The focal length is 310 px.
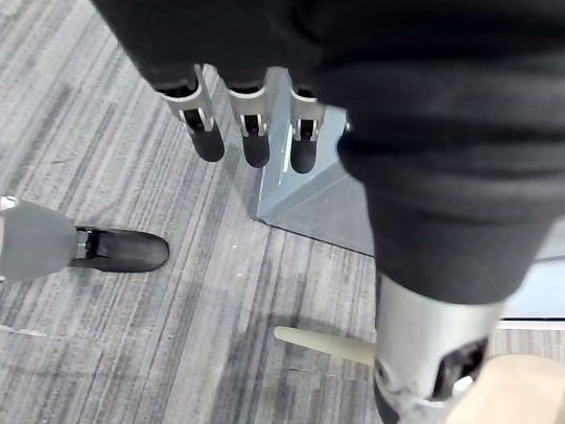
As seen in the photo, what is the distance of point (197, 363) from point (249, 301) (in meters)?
0.13

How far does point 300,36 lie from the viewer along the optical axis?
55 mm

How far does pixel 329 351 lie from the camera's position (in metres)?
0.43

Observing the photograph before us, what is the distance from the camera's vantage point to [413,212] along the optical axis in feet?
0.19

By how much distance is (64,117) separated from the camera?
548 mm

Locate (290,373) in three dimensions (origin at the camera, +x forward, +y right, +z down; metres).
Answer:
(0.578, 0.015, 0.300)

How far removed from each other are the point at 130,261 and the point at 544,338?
112.5 centimetres

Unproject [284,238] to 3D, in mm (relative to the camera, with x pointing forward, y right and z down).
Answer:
(643, 4, 55)

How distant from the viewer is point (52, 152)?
0.53 meters

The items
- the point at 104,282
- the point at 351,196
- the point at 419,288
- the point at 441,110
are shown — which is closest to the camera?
the point at 441,110

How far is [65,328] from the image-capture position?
0.48m

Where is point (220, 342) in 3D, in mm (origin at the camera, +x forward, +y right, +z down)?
(548, -107, 225)

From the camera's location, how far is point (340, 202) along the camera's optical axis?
0.44 metres

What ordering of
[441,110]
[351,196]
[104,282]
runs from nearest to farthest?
[441,110]
[351,196]
[104,282]

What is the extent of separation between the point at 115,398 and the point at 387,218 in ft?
1.86

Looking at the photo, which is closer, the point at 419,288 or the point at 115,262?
the point at 419,288

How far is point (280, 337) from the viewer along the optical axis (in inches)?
22.24

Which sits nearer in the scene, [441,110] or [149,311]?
[441,110]

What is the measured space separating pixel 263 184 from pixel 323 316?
293mm

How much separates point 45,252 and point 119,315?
0.18 meters

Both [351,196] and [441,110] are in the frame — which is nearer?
[441,110]

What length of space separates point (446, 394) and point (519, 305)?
671 mm

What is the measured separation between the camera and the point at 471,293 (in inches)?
2.46
